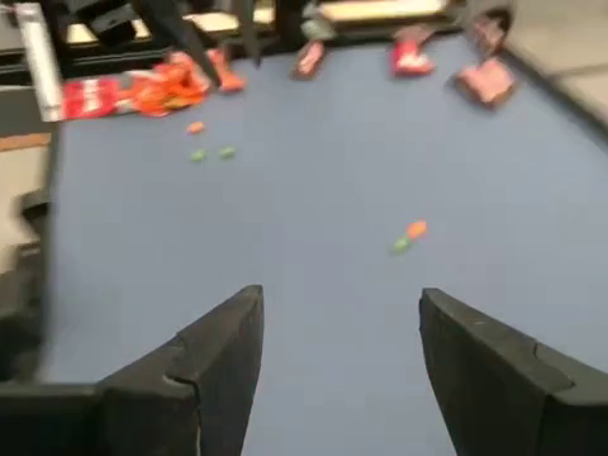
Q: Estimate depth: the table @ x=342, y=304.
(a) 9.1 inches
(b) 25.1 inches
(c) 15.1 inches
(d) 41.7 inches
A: (c) 15.1 inches
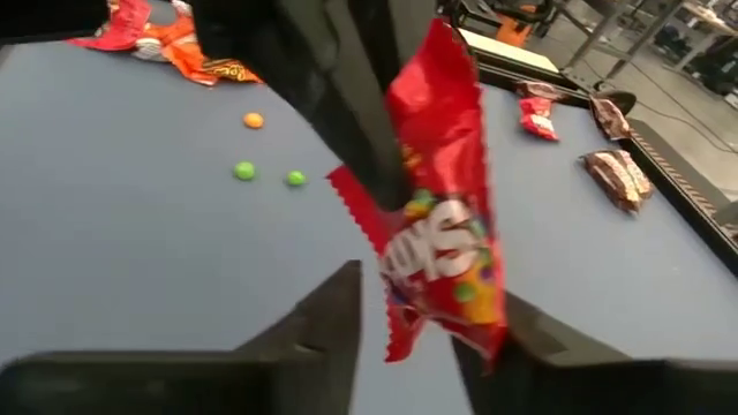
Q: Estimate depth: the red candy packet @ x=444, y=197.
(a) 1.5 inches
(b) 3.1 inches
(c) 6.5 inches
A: (b) 3.1 inches
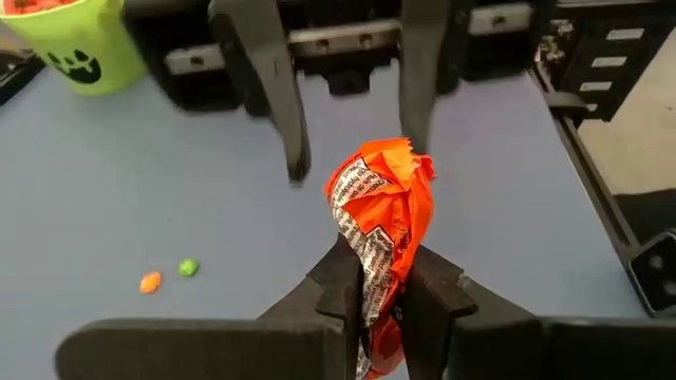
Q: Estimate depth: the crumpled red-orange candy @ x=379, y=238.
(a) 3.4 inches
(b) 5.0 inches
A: (a) 3.4 inches
